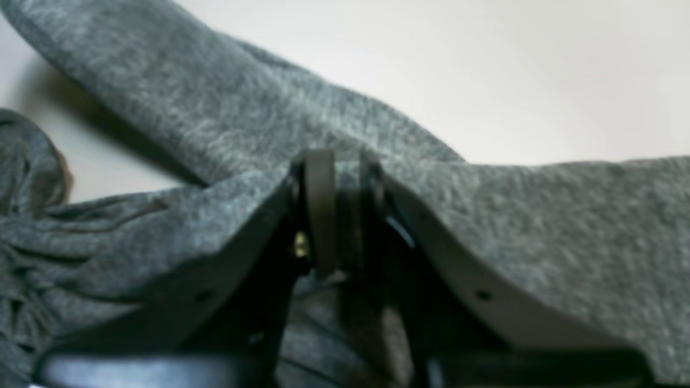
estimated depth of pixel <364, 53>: 173mm
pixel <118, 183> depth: 172mm
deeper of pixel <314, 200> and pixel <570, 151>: pixel <570, 151>
